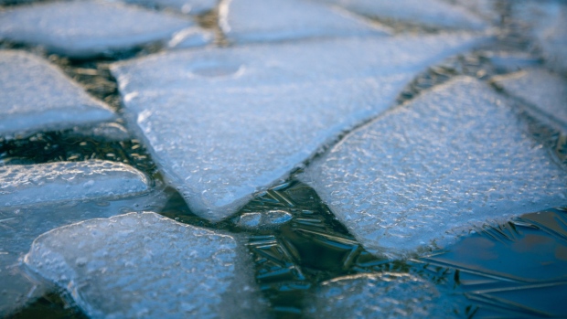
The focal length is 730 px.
### Please report the distance between the lens and the ice chunk located at (263, 106). (Unit: centimetres) Number only.
92.8

